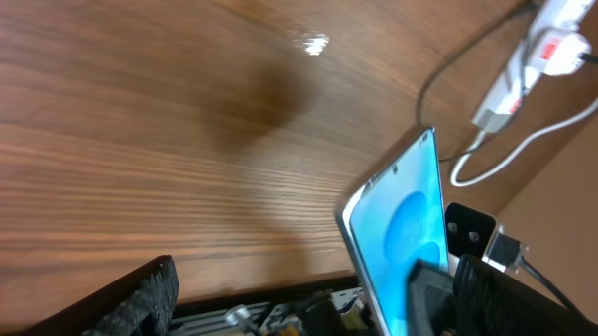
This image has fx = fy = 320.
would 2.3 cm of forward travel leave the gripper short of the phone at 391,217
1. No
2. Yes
2
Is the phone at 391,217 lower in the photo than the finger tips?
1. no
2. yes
1
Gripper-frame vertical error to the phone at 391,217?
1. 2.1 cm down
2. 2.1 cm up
1
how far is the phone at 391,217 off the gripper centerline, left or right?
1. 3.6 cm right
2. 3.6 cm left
1
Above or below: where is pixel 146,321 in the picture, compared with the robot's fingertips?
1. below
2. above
1
